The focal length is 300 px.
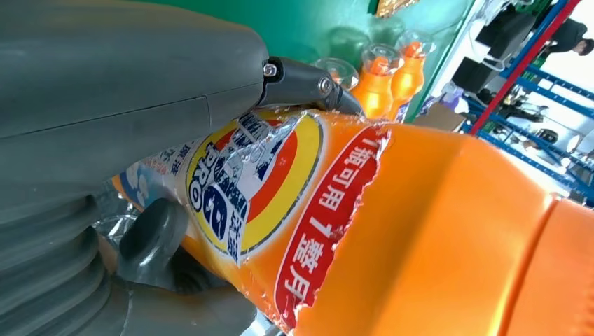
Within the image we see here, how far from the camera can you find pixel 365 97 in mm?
447
